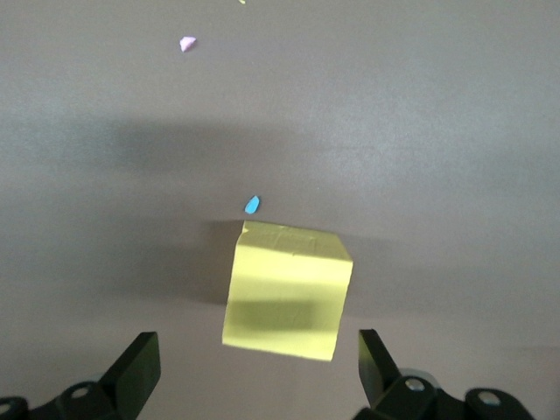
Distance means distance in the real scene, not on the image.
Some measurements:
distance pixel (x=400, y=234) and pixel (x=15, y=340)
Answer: approx 290 millimetres
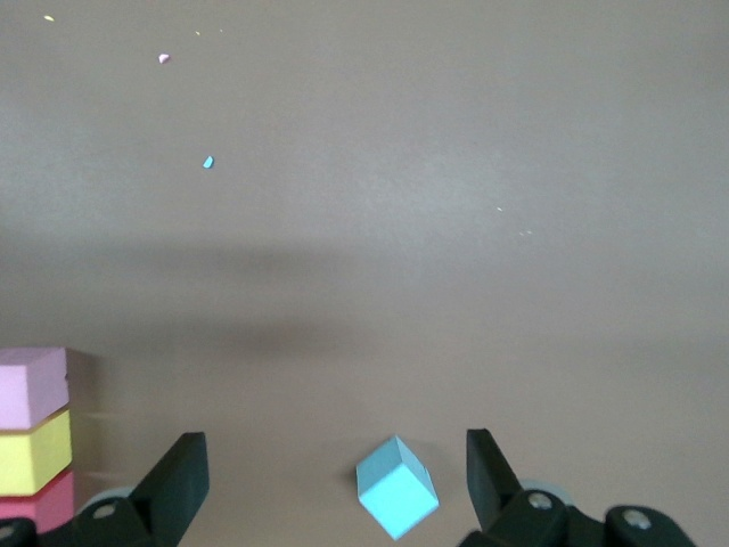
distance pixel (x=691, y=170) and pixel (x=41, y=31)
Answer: approx 682 millimetres
